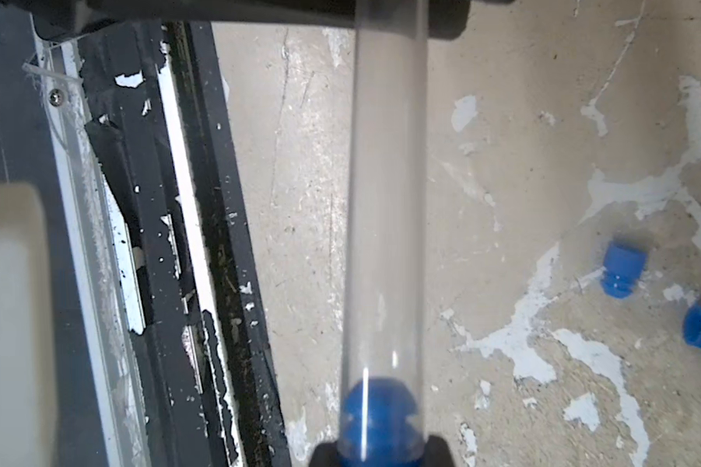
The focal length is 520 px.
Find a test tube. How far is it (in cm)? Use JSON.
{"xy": [382, 442], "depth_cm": 8.5}
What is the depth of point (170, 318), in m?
0.302
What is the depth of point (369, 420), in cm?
8.6
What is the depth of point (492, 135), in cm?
25.2
